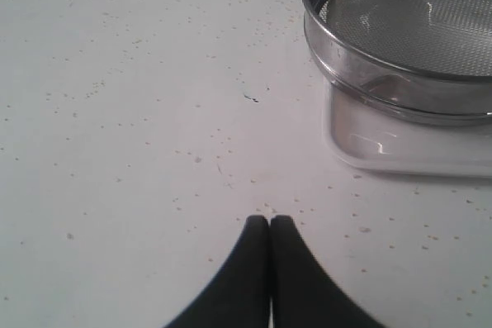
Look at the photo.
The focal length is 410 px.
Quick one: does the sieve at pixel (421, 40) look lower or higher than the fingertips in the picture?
higher
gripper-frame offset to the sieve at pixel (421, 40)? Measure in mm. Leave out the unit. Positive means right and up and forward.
(124, 30, 231)
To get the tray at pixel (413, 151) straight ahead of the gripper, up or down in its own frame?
down
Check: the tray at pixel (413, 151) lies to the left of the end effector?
no
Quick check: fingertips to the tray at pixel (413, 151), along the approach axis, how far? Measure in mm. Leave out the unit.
152
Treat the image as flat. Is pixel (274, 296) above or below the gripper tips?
below
